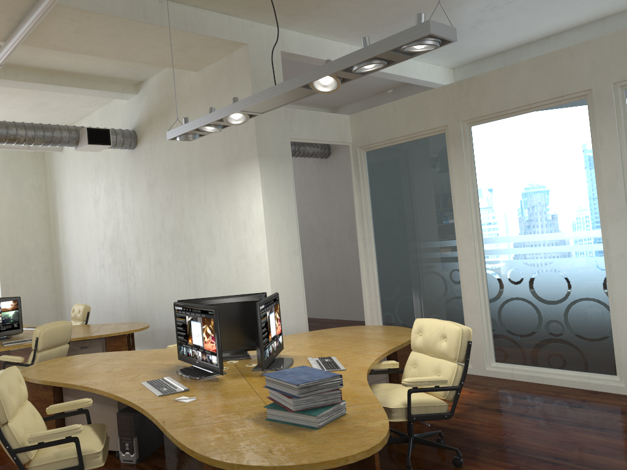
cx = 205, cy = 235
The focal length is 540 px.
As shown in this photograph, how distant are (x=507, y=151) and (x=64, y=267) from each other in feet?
27.9

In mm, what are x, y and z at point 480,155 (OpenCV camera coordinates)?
(3146, -906, 6205)

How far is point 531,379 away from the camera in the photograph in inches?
229

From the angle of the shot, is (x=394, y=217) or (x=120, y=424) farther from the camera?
(x=394, y=217)

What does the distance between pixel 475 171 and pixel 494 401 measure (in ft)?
8.43

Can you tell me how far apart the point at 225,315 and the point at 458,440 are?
7.04ft

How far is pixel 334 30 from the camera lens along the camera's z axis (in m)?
7.10

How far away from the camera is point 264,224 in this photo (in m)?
6.45

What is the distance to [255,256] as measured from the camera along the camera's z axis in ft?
21.7

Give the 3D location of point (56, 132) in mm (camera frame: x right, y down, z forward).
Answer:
(-2176, -1498, 7931)

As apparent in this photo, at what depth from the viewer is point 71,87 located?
8.01 metres

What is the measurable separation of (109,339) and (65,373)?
2457mm

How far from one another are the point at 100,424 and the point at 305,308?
3464mm

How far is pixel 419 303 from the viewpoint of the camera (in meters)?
6.92

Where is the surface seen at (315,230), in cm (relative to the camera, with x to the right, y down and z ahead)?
(244, -10, 1198)

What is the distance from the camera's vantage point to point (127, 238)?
9180mm

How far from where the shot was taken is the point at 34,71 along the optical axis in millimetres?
7660

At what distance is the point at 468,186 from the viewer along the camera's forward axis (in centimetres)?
628

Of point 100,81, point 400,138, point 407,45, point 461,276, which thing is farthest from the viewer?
point 100,81

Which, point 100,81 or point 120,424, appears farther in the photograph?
point 100,81

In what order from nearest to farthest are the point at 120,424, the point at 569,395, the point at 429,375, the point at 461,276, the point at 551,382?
1. the point at 429,375
2. the point at 120,424
3. the point at 569,395
4. the point at 551,382
5. the point at 461,276

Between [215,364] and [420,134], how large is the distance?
432cm
